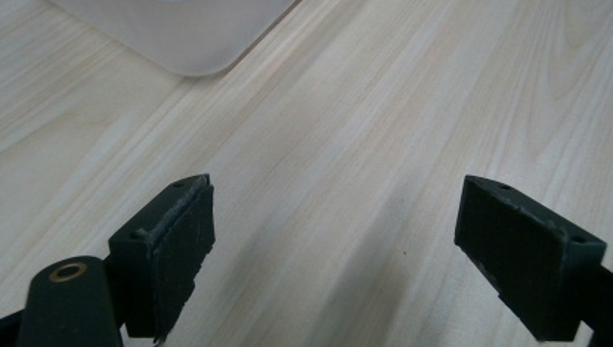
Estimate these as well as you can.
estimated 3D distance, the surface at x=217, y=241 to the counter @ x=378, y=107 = 3.8 inches.
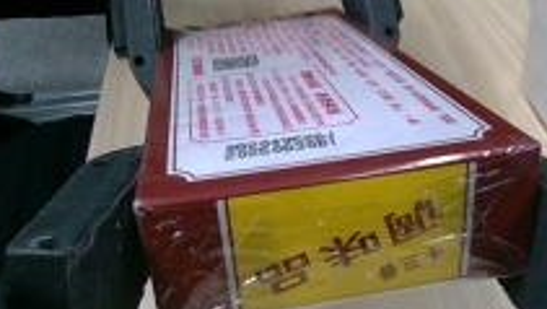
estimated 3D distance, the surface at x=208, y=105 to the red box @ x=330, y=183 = 1.3 inches.
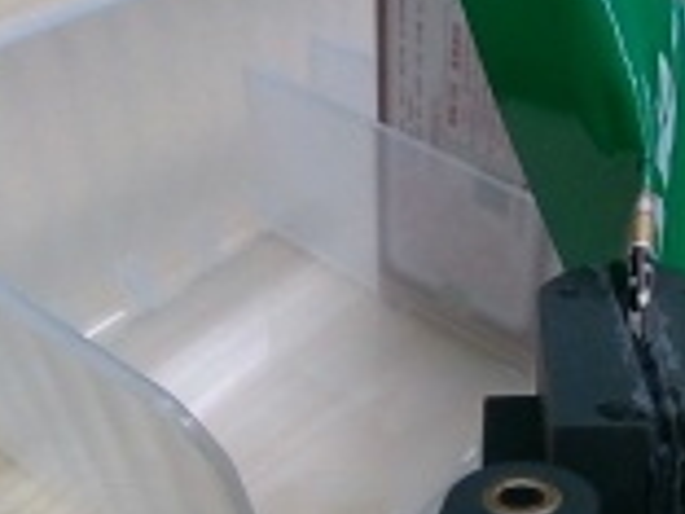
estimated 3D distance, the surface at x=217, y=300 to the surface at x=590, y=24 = 8.3 inches.
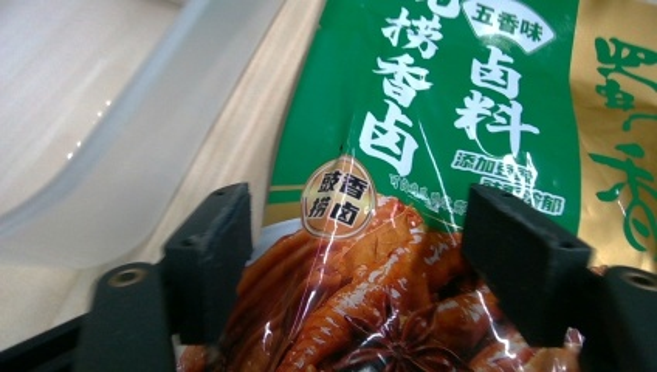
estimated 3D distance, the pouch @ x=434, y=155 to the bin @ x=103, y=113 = 4.6 inches.
